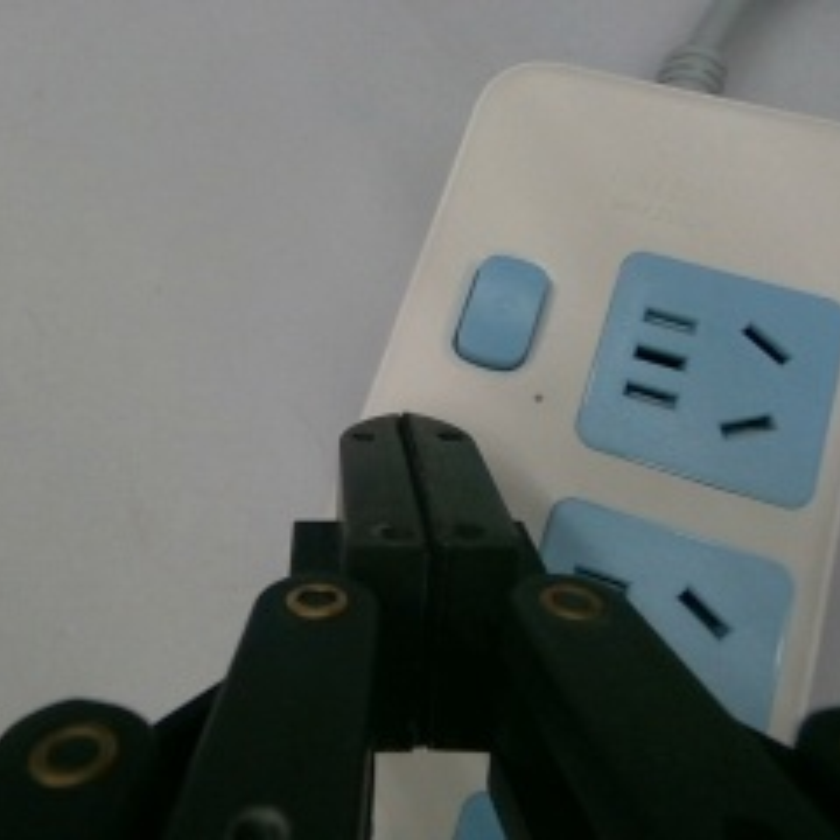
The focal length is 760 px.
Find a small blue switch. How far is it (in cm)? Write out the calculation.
Location: (495, 330)
Edge pixels: (466, 301), (536, 324)
Span in pixels = √((536 - 466)² + (324 - 301)²) = 74 px
True span ≈ 1.1 cm
Depth = focal length · true span / span in pixels = 760 · 1.1 / 74 = 11.3 cm
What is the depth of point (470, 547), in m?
0.072
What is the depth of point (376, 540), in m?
0.074
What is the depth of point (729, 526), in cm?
10.7
